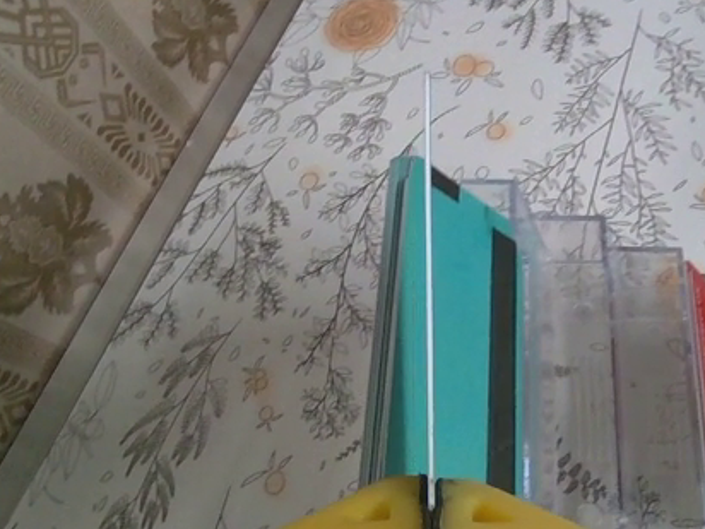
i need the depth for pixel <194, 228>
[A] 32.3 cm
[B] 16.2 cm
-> [A]
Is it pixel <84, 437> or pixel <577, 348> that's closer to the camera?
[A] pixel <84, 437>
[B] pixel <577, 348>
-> [B]
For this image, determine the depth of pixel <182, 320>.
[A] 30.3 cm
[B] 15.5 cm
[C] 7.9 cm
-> [A]
